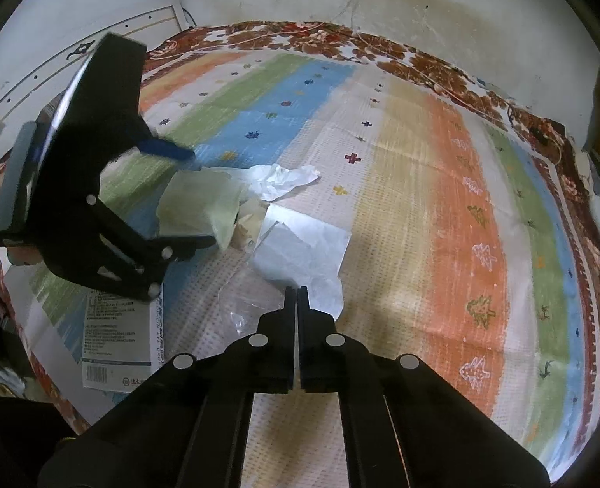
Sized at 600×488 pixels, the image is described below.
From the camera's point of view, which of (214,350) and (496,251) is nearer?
(214,350)

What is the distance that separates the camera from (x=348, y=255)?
21.4cm

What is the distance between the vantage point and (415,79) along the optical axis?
536 millimetres

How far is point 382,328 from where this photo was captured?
0.180 metres

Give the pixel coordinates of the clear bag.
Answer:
[245, 305]

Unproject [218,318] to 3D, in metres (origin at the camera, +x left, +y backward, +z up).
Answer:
(0.063, -0.172, -0.058)

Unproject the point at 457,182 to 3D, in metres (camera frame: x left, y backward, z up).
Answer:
(-0.233, -0.289, 0.088)

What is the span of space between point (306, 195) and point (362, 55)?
67.8 centimetres

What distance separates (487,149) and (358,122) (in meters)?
0.326

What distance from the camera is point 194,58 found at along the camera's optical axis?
0.572 meters

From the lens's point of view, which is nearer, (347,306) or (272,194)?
(347,306)

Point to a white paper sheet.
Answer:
(308, 246)

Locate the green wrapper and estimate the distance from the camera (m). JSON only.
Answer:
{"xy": [198, 208], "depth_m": 0.177}

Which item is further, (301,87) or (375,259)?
(301,87)

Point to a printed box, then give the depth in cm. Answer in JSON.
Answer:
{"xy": [112, 332], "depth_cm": 12.7}

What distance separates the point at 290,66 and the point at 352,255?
1.761ft

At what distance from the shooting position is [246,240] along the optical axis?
0.696ft

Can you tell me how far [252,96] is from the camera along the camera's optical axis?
37.9cm

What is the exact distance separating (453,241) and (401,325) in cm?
12.5

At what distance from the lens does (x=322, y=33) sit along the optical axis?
66.1cm

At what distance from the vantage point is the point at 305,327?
91 mm
